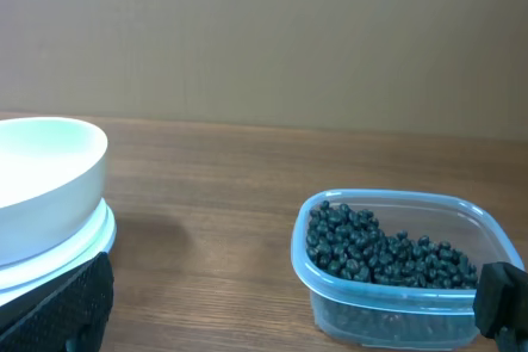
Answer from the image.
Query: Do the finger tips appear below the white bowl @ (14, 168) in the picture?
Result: Yes.
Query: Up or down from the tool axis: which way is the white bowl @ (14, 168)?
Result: It's down in the gripper's frame.
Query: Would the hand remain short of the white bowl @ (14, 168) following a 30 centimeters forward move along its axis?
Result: no
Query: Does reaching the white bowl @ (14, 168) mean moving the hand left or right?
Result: Left, as far as I can tell.
